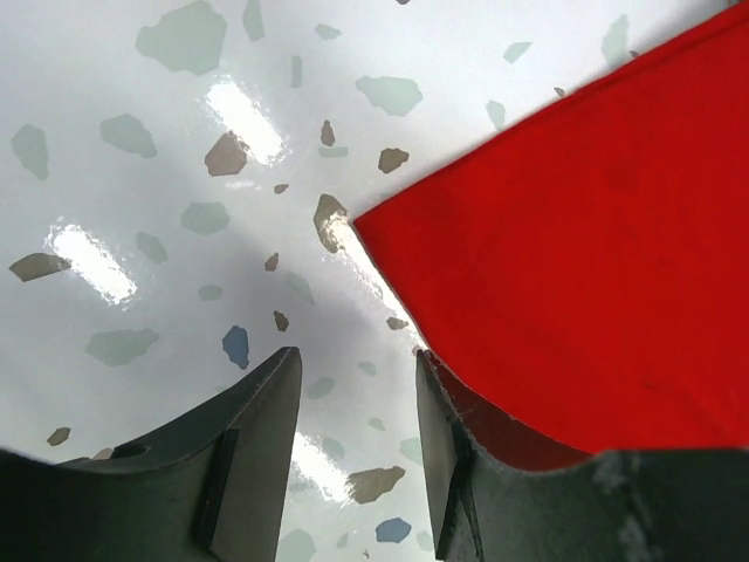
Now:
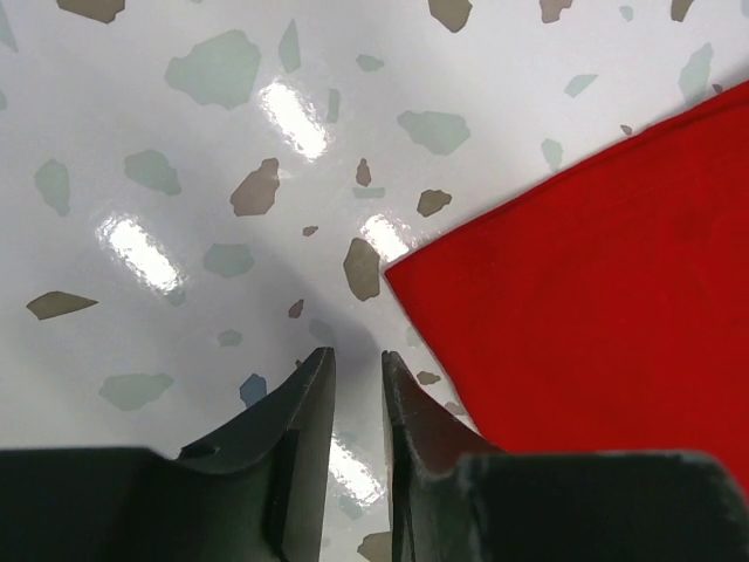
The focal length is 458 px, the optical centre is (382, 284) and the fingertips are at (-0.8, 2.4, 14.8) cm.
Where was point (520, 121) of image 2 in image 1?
[466, 84]
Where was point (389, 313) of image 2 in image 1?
[358, 263]
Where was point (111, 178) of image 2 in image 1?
[88, 142]
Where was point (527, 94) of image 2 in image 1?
[470, 60]
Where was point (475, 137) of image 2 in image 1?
[427, 100]
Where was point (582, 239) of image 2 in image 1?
[527, 190]
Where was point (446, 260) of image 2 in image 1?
[407, 212]
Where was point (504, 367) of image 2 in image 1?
[466, 309]
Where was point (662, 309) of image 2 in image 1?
[601, 251]
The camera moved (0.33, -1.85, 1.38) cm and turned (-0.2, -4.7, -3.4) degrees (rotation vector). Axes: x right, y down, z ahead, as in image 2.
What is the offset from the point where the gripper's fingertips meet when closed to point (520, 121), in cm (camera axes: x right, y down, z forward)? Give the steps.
In image 1: (466, 84)
Lens distortion: small
Corrected for the turn = (466, 84) rotated by (0.2, 4.7, 3.4) degrees = (518, 85)
Parallax in y = 85 - 121 = -36 px
Pixels from centre = 85 - 284 = -199 px
Depth = (focal length · move down - pixels from centre · move ahead) / parallax = (458 · (-1.85) - (-199) · 1.38) / (-36) = (-847.3 - (-274.62)) / (-36) = -572.68 / (-36) = 15.9 cm
Right of the camera = (x - centre x) · depth / focal length = (520 - 382) · 15.9 / 458 = 4.8 cm
Down from the camera = (y - centre y) · depth / focal length = (121 - 284) · 15.9 / 458 = -5.7 cm
Offset = (right, down, depth) - fingertips = (4.8, -5.7, 15.9) - (-0.8, 2.4, 14.8) = (5.6, -8.1, 1.1) cm
Between the fingers? no
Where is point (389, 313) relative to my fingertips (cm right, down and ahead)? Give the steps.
In image 1: (358, 263)
Lens distortion: small
Corrected for the turn = (358, 263) rotated by (0.2, 4.7, 3.4) degrees = (397, 261)
Parallax in y = 261 - 313 = -52 px
Pixels from centre = 261 - 284 = -23 px
Depth = (focal length · move down - pixels from centre · move ahead) / parallax = (458 · (-1.85) - (-23) · 1.38) / (-52) = (-847.3 - (-31.74)) / (-52) = -815.56 / (-52) = 15.7 cm
Right of the camera = (x - centre x) · depth / focal length = (389 - 382) · 15.7 / 458 = 0.2 cm
Down from the camera = (y - centre y) · depth / focal length = (313 - 284) · 15.7 / 458 = 1.0 cm
Offset = (right, down, depth) - fingertips = (0.2, 1.0, 15.7) - (-0.8, 2.4, 14.8) = (1.0, -1.4, 0.9) cm
Between the fingers? no
